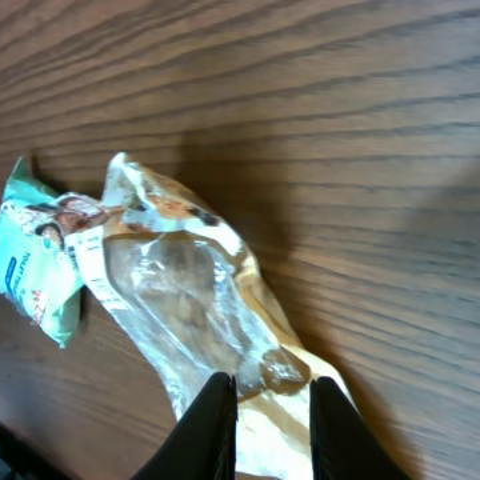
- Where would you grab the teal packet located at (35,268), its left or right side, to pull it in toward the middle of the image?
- right
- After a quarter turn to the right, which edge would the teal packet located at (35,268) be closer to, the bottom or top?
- top
